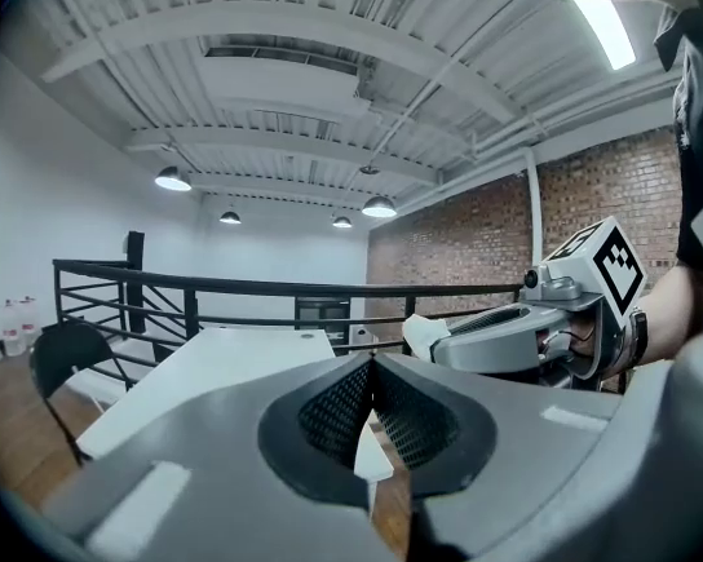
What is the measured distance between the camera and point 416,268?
3.751m

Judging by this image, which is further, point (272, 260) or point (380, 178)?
point (272, 260)

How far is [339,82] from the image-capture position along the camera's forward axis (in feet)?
3.867

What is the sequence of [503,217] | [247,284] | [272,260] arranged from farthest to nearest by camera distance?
[272,260] → [503,217] → [247,284]

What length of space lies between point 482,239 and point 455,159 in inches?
58.14

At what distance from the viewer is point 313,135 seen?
241.3 centimetres

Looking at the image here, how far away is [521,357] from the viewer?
102 mm

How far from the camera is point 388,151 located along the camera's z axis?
2692mm

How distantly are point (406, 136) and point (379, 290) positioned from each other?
236.5 cm

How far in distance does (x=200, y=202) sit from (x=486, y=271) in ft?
21.621

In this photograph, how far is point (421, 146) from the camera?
2.414 metres

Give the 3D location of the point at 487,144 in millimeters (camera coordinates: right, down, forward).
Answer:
(1519, -1521, 1559)

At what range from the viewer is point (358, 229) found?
5692 millimetres

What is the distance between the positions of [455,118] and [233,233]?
541.3cm

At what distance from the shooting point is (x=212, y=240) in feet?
15.108

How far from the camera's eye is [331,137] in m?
2.454

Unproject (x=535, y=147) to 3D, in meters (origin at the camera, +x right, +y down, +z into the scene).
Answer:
(2.071, -1.465, 1.331)

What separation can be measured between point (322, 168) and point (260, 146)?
4.741 feet

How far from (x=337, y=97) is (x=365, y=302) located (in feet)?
18.583

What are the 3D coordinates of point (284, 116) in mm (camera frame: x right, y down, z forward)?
(-936, -2118, 2003)

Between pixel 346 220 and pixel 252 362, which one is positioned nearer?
pixel 252 362

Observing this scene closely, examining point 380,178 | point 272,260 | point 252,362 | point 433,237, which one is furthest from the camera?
point 272,260
